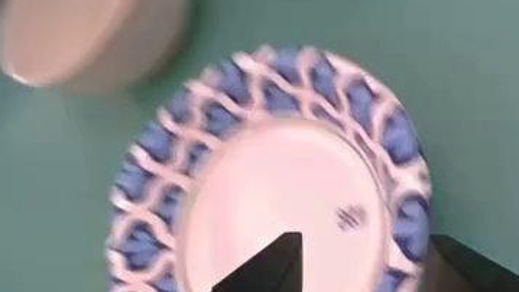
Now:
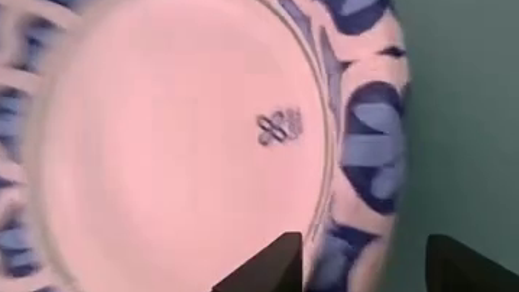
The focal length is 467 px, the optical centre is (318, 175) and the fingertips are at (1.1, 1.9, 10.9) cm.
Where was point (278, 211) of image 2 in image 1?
[347, 273]
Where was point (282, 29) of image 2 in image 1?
[357, 158]
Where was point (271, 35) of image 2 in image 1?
[350, 161]
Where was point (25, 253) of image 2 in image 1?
out of view
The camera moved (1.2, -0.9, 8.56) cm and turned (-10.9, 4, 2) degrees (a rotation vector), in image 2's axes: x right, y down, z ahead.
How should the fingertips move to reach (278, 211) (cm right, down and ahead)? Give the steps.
In image 1: (347, 273)
Lens distortion: small
Corrected for the turn = (347, 273) rotated by (10.9, -4, -2) degrees = (316, 182)
Parallax in x = 316 − 278 = 38 px
Pixels from centre = 316 − 318 = -2 px
Depth = (focal length × move right − pixels from centre × move ahead) ÷ parallax = (467 × 1.2 − (-2) × 8.56) ÷ 38 = (560.4 − (-17.12)) ÷ 38 = 577.52 ÷ 38 = 15.2 cm
Right of the camera = (x − centre x) × depth ÷ focal length = (278 − 318) × 15.2 ÷ 467 = -1.3 cm
Down from the camera = (y − centre y) × depth ÷ focal length = (211 − 175) × 15.2 ÷ 467 = 1.2 cm
Offset = (right, down, depth) − fingertips = (-1.3, 1.2, 15.2) − (1.1, 1.9, 10.9) = (-2.4, -0.7, 4.3) cm
Between the fingers? no
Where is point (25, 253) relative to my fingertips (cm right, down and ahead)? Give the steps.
In image 1: out of view, so can't triangulate
Estimated depth ≈ 16.7 cm
Right of the camera = (x − centre x) × depth ÷ focal length = (25 − 318) × 16.7 ÷ 467 = -10.5 cm
Down from the camera = (y − centre y) × depth ÷ focal length = (253 − 175) × 16.7 ÷ 467 = 2.8 cm
Offset = (right, down, depth) − fingertips = (-10.5, 2.8, 16.7) − (1.1, 1.9, 10.9) = (-11.6, 0.9, 5.8) cm
Between the fingers? no
